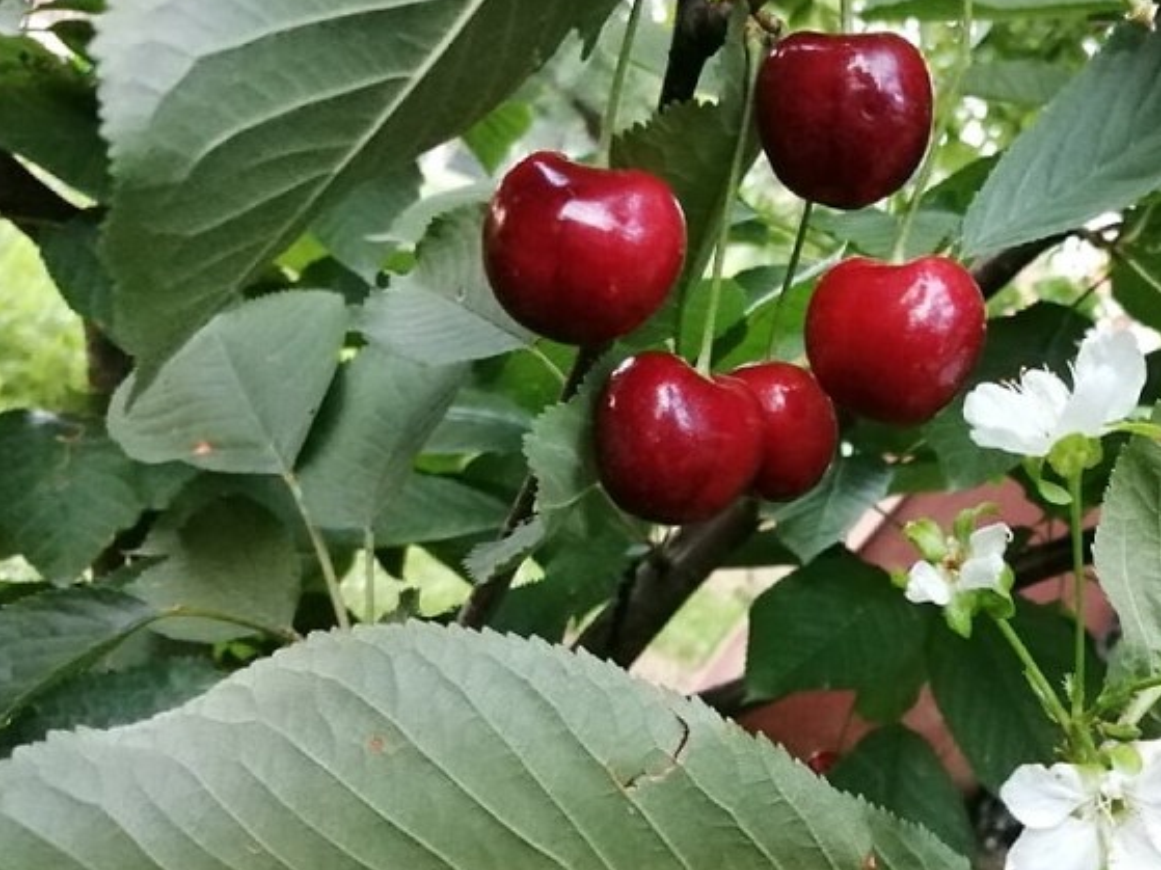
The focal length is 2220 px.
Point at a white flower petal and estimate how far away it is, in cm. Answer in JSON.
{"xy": [1103, 381], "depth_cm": 25.4}
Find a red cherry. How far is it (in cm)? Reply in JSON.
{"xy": [582, 248], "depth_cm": 24.6}
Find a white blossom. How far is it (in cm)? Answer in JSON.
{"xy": [1112, 823], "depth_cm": 23.9}
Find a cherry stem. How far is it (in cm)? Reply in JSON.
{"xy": [960, 61], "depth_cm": 27.4}
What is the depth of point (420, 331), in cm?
30.7
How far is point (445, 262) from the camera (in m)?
0.307
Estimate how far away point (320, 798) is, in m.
0.232
